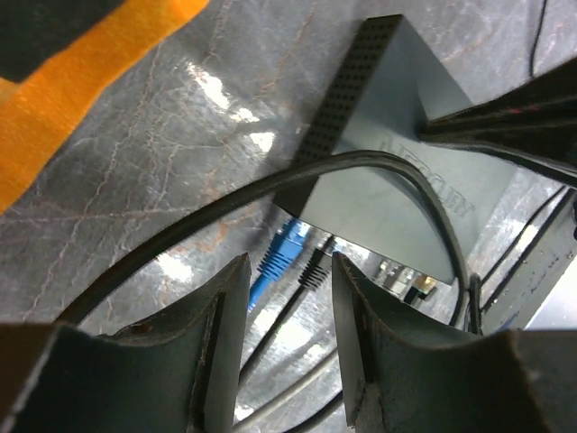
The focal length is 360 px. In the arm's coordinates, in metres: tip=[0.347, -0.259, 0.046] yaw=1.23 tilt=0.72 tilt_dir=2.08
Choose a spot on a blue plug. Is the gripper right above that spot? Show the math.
Blue plug: at (279, 257)
Going straight down, the gripper lands at: (254, 232)
Gap right in the picture ≈ 0.006 m
Gap up in the picture ≈ -0.008 m
Picture right, in the arm's axes = (cos(yaw), sin(yaw)) = (cos(1.23), sin(1.23)) = (0.334, 0.942)
Picture up, in the arm's axes = (-sin(yaw), cos(yaw)) = (-0.942, 0.334)
Move = gap right * picture right + gap up * picture up = 0.006 * (0.334, 0.942) + (-0.008) * (-0.942, 0.334) = (0.010, 0.003) m
Goal = tip + move = (0.347, -0.259) + (0.010, 0.003) = (0.357, -0.256) m
Length of the move = sqrt(0.010^2 + 0.003^2) = 0.010 m
Lined up (within 0.02 m)? 0.010 < 0.02, so yes
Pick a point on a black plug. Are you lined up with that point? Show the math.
Black plug: at (315, 266)
Going straight down, the gripper lands at: (254, 232)
Gap right in the picture ≈ 0.029 m
Gap up in the picture ≈ -0.021 m
Picture right, in the arm's axes = (cos(yaw), sin(yaw)) = (cos(1.23), sin(1.23)) = (0.334, 0.942)
Picture up, in the arm's axes = (-sin(yaw), cos(yaw)) = (-0.942, 0.334)
Move = gap right * picture right + gap up * picture up = 0.029 * (0.334, 0.942) + (-0.021) * (-0.942, 0.334) = (0.029, 0.020) m
Goal = tip + move = (0.347, -0.259) + (0.029, 0.020) = (0.376, -0.239) m
Length of the move = sqrt(0.029^2 + 0.020^2) = 0.035 m
Lined up (within 0.02 m)? 0.035 >= 0.02, so no
